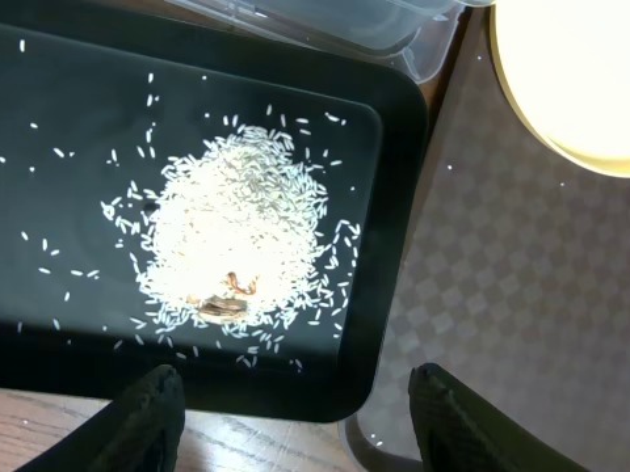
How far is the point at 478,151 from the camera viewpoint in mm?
262

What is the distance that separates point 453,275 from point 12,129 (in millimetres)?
263

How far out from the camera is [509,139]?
26.5 cm

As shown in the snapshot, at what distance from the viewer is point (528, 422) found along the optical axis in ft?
0.954

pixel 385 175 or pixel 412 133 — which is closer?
pixel 412 133

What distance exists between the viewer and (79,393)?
0.201m

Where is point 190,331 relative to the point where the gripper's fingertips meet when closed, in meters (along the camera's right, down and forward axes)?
(-0.067, 0.022, 0.150)

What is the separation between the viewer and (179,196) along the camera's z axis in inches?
9.22

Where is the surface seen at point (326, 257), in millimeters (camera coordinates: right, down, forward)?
(6, 13, 256)

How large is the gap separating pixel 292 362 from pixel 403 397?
76 mm

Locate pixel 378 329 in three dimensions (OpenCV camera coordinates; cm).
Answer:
(3.6, 5.3, 24.3)

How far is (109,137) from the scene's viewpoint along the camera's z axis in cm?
22.4

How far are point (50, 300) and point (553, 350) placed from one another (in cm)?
31.3

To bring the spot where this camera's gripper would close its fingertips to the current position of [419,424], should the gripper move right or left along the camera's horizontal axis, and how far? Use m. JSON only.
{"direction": "right", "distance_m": 0.028}

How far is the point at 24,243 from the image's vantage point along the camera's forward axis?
0.223m

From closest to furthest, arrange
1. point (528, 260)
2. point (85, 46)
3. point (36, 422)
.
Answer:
point (85, 46) < point (36, 422) < point (528, 260)

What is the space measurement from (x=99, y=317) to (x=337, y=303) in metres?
0.139

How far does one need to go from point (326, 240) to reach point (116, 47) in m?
0.155

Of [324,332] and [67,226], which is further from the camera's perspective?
[324,332]

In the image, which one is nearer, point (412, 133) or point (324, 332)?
point (412, 133)

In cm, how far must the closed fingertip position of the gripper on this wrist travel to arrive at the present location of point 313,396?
16.3

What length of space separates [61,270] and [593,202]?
1.068ft

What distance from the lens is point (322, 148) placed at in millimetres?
247

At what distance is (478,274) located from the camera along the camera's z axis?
27.1 cm

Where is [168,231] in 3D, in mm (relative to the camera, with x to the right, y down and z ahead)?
(-82, -3, 235)

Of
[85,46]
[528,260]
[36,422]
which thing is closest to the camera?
[85,46]

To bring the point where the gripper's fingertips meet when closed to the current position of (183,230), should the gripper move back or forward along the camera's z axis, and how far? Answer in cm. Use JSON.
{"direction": "forward", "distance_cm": 14.1}
